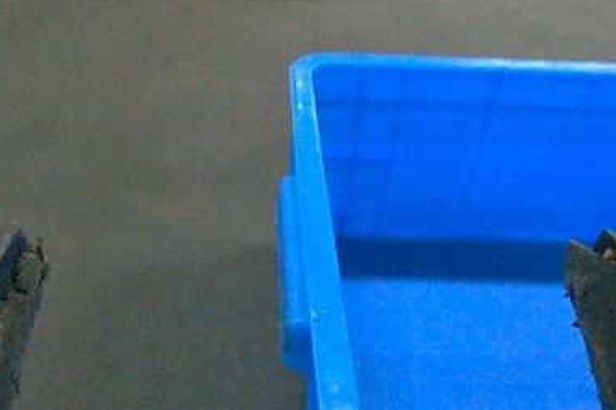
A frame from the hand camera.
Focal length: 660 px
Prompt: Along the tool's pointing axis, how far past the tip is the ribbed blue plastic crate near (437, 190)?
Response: 31.7 cm

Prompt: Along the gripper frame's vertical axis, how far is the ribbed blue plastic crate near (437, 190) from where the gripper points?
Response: 23.3 cm down

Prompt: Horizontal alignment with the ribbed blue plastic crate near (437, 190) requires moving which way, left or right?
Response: Right

